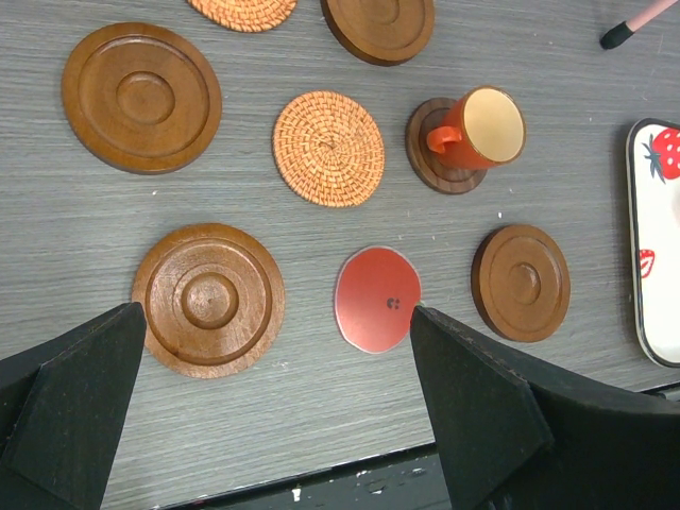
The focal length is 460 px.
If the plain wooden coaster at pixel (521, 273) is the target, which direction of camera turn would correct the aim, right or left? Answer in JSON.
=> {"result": "right"}
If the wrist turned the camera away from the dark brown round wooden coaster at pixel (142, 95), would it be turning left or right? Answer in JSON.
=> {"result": "right"}
